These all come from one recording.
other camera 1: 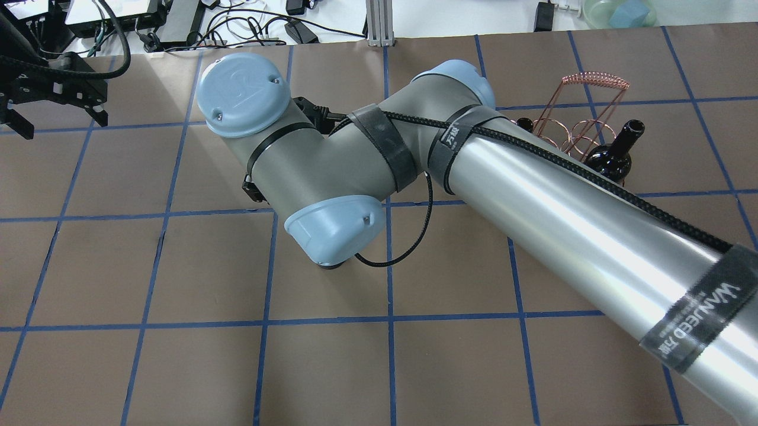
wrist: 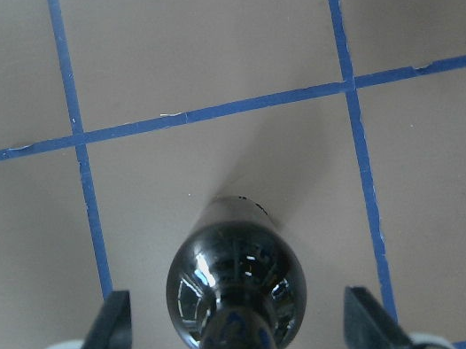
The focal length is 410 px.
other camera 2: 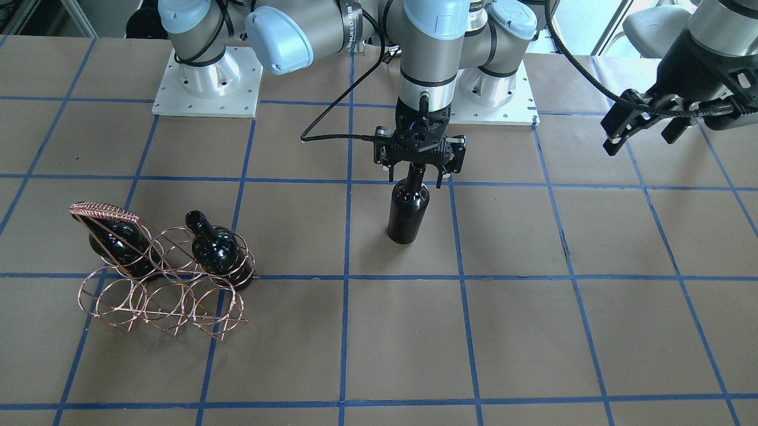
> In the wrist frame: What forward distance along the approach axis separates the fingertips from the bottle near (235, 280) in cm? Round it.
3 cm
